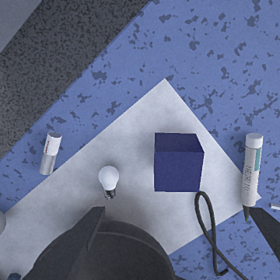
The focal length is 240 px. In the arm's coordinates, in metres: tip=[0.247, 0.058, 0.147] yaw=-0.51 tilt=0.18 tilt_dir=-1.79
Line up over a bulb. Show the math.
Bulb: at (109, 181)
Spot straight below the gripper: (168, 158)
Offset right in the picture ≈ -0.065 m
Offset up in the picture ≈ -0.040 m
Picture right, in the arm's axes = (cos(yaw), sin(yaw)) = (cos(-0.51), sin(-0.51)) = (0.873, -0.488)
Picture up, in the arm's axes = (-sin(yaw), cos(yaw)) = (0.488, 0.873)
Move = offset right × picture right + offset up × picture up = -0.065 × (0.873, -0.488) + (-0.040) × (0.488, 0.873) = (-0.076, -0.003) m
Goal = tip + move = (0.247, 0.058) + (-0.076, -0.003) = (0.171, 0.055) m
Length of the move = √((-0.076)² + (-0.003)²) = 0.076 m
Lined up to begin with (within 0.02 m)? 0.076 ≥ 0.02, so no
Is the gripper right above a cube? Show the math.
Cube: at (177, 162)
Spot straight below the gripper: (168, 158)
Offset right in the picture ≈ 0.009 m
Offset up in the picture ≈ -0.004 m
Picture right, in the arm's axes = (cos(yaw), sin(yaw)) = (cos(-0.51), sin(-0.51)) = (0.873, -0.488)
Picture up, in the arm's axes = (-sin(yaw), cos(yaw)) = (0.488, 0.873)
Move = offset right × picture right + offset up × picture up = 0.009 × (0.873, -0.488) + (-0.004) × (0.488, 0.873) = (0.006, -0.008) m
Goal = tip + move = (0.247, 0.058) + (0.006, -0.008) = (0.253, 0.050) m
Length of the move = √(0.006² + (-0.008)²) = 0.010 m
Lined up (within 0.02 m)? 0.010 < 0.02, so yes
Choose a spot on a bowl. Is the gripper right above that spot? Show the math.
Bowl: at (122, 254)
Spot straight below the gripper: (168, 158)
Offset right in the picture ≈ -0.062 m
Offset up in the picture ≈ -0.179 m
Picture right, in the arm's axes = (cos(yaw), sin(yaw)) = (cos(-0.51), sin(-0.51)) = (0.873, -0.488)
Picture up, in the arm's axes = (-sin(yaw), cos(yaw)) = (0.488, 0.873)
Move = offset right × picture right + offset up × picture up = -0.062 × (0.873, -0.488) + (-0.179) × (0.488, 0.873) = (-0.141, -0.126) m
Goal = tip + move = (0.247, 0.058) + (-0.141, -0.126) = (0.106, -0.068) m
Length of the move = √((-0.141)² + (-0.126)²) = 0.189 m
Lined up (within 0.02 m)? 0.189 ≥ 0.02, so no
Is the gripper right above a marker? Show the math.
Marker: at (250, 171)
Spot straight below the gripper: (168, 158)
Offset right in the picture ≈ 0.097 m
Offset up in the picture ≈ -0.035 m
Picture right, in the arm's axes = (cos(yaw), sin(yaw)) = (cos(-0.51), sin(-0.51)) = (0.873, -0.488)
Picture up, in the arm's axes = (-sin(yaw), cos(yaw)) = (0.488, 0.873)
Move = offset right × picture right + offset up × picture up = 0.097 × (0.873, -0.488) + (-0.035) × (0.488, 0.873) = (0.068, -0.078) m
Goal = tip + move = (0.247, 0.058) + (0.068, -0.078) = (0.315, -0.020) m
Length of the move = √(0.068² + (-0.078)²) = 0.103 m
Lined up (within 0.02 m)? 0.103 ≥ 0.02, so no
